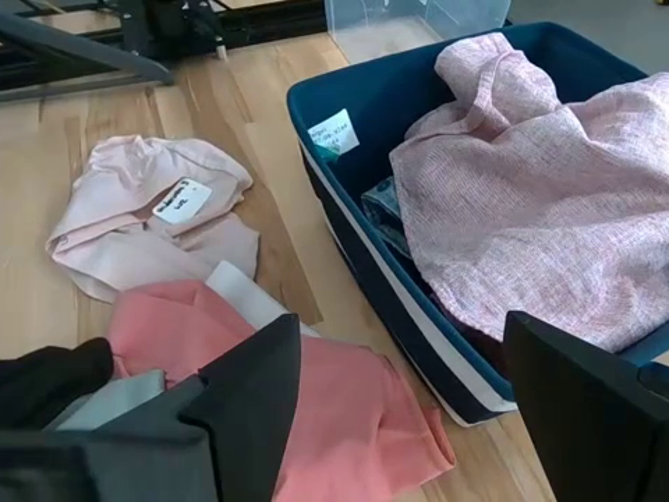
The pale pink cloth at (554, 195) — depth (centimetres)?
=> 29.2 centimetres
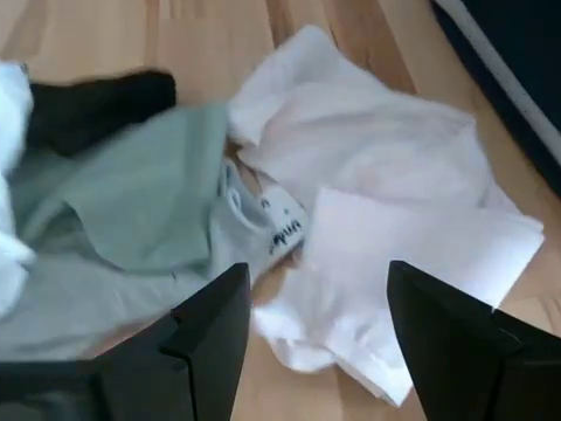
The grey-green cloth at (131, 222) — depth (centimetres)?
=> 19.1 centimetres
